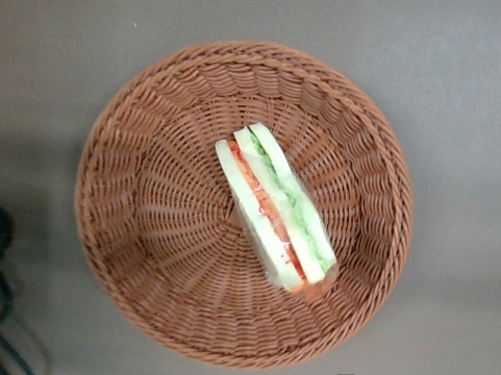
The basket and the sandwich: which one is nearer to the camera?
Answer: The sandwich.
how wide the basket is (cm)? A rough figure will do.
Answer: 29 centimetres.
